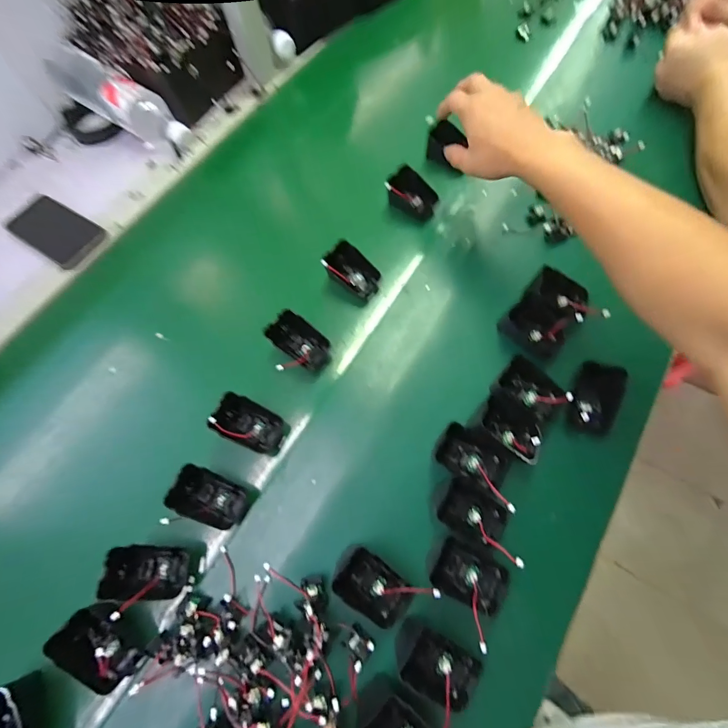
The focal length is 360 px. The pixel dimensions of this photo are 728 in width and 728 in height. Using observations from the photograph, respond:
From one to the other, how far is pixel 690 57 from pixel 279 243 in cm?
71.1

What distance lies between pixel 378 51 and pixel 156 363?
0.78m

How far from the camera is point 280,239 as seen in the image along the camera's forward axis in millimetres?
790

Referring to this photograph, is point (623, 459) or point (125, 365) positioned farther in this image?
point (125, 365)

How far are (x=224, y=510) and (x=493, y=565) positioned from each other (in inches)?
10.23

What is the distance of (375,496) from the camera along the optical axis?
43.1 cm

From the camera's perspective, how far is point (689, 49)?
1.569 ft

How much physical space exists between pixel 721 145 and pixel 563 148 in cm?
28.0

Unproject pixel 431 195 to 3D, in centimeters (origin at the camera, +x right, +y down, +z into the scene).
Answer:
(9.2, -22.8, 48.5)

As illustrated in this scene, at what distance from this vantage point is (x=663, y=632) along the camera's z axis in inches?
33.46

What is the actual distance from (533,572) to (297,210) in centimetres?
77.3

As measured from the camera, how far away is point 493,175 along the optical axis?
356 millimetres

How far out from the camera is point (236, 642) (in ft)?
1.00

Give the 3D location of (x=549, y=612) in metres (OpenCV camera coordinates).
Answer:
(0.165, 0.221, 0.319)

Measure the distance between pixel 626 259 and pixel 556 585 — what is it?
29.2 cm

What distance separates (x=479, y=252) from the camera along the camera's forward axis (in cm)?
48.1

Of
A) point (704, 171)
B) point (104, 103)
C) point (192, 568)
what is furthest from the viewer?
point (104, 103)

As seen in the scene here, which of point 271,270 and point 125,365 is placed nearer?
point 125,365

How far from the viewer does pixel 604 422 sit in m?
0.36

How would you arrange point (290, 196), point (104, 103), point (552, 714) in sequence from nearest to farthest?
point (552, 714)
point (104, 103)
point (290, 196)

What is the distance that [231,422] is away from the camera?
1.251ft

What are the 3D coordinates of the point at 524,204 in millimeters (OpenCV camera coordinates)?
(208, -206, 464)
